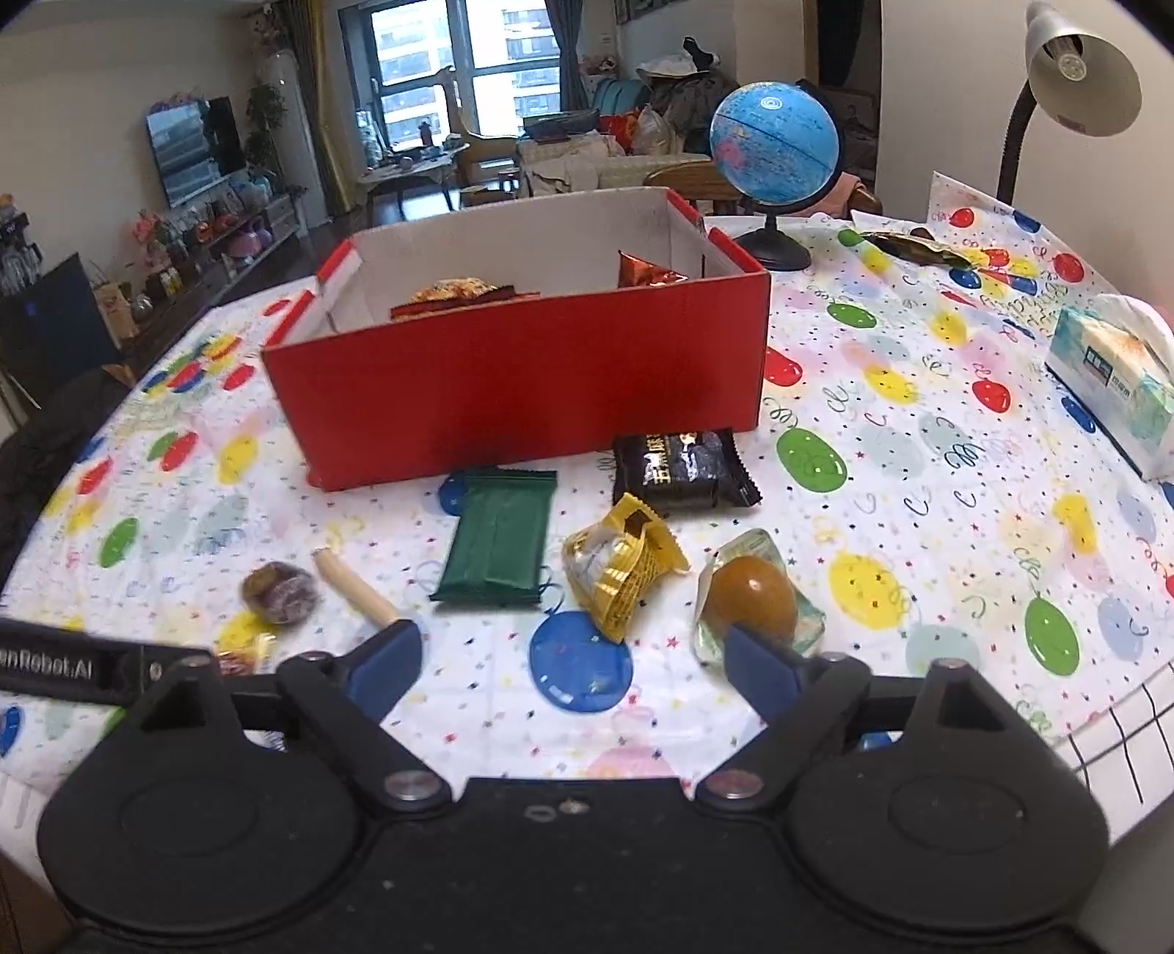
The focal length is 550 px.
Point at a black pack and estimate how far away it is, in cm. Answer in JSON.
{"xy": [682, 461], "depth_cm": 27.2}
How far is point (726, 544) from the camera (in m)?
0.238
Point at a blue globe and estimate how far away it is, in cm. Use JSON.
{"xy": [773, 144], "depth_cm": 40.2}
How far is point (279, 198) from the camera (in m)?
3.283
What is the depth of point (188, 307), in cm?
227.1
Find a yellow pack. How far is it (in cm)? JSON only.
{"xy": [621, 561], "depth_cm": 21.9}
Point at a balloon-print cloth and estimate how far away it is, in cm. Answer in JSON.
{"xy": [916, 470], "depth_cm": 28.5}
